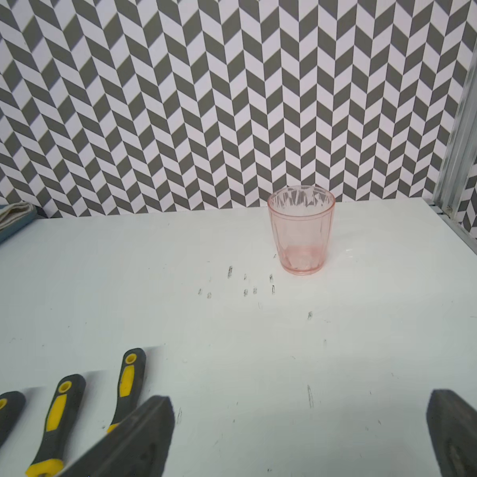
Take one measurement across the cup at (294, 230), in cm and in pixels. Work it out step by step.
True size ≈ 6.1 cm
Edges: (272, 230), (330, 230)
Size in pixels = 330 - 272 = 58 px
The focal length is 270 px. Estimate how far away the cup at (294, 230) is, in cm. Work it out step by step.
Depth = focal length · true size / size in pixels = 270 · 6.1 / 58 = 28.4 cm
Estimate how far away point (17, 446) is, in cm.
18.6
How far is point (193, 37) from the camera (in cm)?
35.3
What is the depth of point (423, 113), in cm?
41.2
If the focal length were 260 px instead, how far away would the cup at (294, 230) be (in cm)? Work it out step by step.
Depth = focal length · true size / size in pixels = 260 · 6.1 / 58 = 27.3 cm
